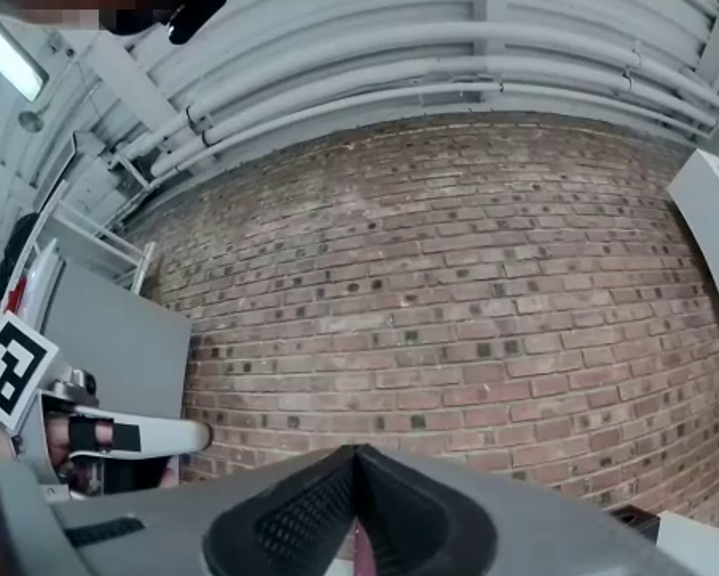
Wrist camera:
The range from the camera to the spot at pixel (254, 200) is 115.8 centimeters.
The spot at pixel (378, 131) is farther from the camera than the spot at pixel (418, 177) by 22.4 centimeters.
Seen from the camera, the spot at pixel (493, 177) lies at a depth of 86.9 centimeters.
The spot at pixel (416, 340) has a depth from the camera of 66.2 centimeters.
The segment joining the spot at pixel (246, 161) and the spot at pixel (418, 177) has a length of 109.9 centimeters.
